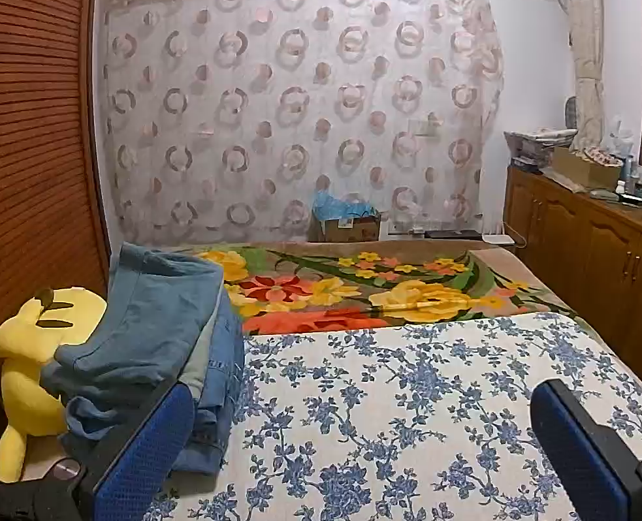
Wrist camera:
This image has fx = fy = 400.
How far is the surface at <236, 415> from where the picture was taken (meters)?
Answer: 0.417 m
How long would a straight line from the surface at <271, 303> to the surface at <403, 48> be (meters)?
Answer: 1.607 m
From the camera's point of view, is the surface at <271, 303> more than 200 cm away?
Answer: nope
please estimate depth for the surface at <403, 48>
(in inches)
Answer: 76.7 in
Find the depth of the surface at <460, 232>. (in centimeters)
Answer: 224.8 cm
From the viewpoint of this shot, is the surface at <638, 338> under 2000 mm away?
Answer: yep
